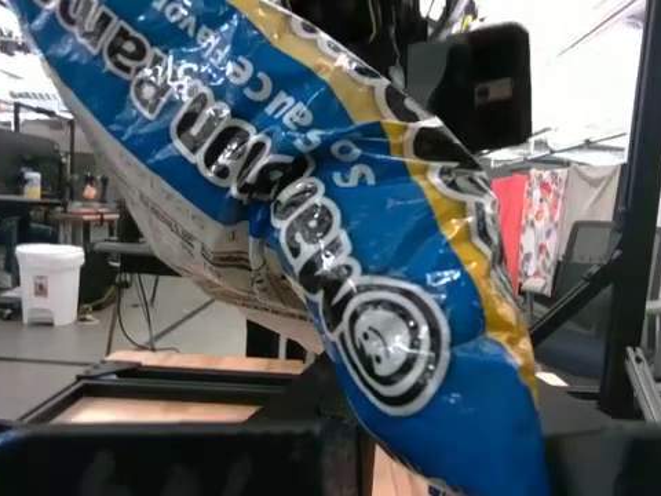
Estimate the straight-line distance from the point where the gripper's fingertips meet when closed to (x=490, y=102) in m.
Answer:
0.155

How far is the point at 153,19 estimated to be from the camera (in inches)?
3.40

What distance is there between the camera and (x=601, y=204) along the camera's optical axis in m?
3.862

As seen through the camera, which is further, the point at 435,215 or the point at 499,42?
the point at 499,42

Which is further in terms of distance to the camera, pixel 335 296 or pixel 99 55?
pixel 99 55

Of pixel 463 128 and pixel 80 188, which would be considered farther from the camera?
pixel 80 188

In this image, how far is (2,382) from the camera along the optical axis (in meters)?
2.652

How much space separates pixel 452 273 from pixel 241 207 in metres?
0.041

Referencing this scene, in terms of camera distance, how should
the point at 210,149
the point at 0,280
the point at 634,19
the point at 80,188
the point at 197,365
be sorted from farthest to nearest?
the point at 80,188
the point at 0,280
the point at 634,19
the point at 197,365
the point at 210,149

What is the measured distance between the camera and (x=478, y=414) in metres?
0.055

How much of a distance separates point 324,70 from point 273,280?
40 mm

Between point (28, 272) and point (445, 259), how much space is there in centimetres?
426.4

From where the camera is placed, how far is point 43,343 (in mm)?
3322

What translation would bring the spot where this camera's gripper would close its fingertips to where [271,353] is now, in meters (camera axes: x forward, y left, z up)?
(0.913, 0.148, -0.219)

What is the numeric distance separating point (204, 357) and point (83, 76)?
0.696 meters

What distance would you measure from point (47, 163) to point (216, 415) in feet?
14.332

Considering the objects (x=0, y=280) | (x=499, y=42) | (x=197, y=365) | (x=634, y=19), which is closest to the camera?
(x=499, y=42)

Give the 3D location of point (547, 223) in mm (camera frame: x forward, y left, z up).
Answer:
(4396, -2216, 246)

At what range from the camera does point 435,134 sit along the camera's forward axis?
0.245 ft

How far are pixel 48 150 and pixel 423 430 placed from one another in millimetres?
4865

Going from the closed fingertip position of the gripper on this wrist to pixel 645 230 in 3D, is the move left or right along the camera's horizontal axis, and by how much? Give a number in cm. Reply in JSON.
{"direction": "right", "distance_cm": 40.1}

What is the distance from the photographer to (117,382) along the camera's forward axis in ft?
1.998

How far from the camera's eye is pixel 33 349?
10.464 feet

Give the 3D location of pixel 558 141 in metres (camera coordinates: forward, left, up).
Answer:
(4.435, -2.353, 1.101)

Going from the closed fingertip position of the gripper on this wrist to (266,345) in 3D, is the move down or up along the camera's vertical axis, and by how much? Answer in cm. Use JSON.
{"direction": "down", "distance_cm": 20.0}

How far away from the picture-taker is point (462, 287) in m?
0.061

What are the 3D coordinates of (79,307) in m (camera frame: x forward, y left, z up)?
(3.837, 2.081, -0.500)
